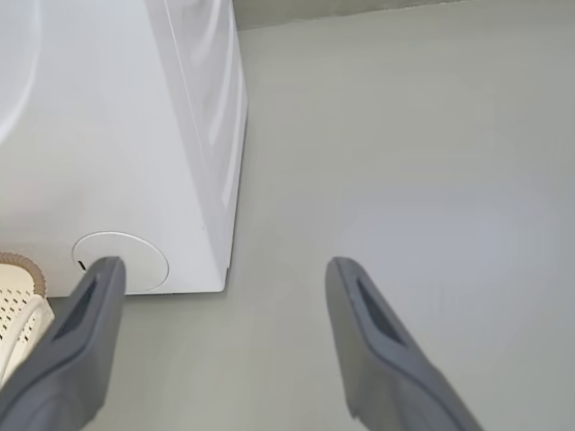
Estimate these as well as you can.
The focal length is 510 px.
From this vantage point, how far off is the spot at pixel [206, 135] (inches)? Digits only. 19.2
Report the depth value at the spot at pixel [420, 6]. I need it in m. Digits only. 1.069
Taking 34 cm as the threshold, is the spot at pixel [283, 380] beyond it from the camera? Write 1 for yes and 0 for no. 1
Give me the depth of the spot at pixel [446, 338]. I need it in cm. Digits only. 51.3
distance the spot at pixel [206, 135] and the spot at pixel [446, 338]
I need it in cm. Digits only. 29.9
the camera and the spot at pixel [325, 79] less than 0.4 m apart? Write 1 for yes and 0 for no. 0
